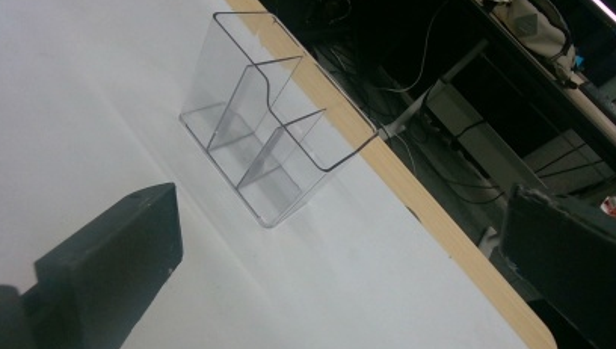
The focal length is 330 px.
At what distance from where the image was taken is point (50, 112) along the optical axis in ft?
0.749

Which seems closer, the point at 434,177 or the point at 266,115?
the point at 266,115

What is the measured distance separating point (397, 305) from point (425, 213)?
17.2cm

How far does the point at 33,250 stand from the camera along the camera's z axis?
7.14 inches

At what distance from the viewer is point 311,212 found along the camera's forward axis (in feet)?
0.985

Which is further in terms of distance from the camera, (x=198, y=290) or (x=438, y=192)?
(x=438, y=192)

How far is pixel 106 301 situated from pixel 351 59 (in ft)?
6.900

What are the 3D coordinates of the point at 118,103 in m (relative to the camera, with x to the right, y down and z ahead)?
(-0.151, -0.056, 0.260)

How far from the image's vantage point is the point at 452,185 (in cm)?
181.7

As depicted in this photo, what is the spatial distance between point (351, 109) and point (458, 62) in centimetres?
144.5

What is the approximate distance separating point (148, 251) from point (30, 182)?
0.181m

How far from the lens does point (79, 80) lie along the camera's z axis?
0.830 ft

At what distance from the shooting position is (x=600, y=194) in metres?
1.540

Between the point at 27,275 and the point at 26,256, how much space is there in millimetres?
11

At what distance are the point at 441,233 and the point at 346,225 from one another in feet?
0.591

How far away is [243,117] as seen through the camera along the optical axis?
228mm

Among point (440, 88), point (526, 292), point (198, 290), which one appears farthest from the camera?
point (526, 292)

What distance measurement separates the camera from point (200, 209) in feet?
0.807

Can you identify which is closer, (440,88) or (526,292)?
(440,88)

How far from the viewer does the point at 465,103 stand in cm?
149.5

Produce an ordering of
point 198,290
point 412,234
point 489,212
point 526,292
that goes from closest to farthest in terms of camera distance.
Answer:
point 198,290 < point 412,234 < point 526,292 < point 489,212

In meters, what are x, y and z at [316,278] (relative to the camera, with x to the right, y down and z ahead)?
(0.007, 0.084, 0.264)

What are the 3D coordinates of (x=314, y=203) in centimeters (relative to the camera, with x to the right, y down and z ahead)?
(0.6, 2.7, 30.8)
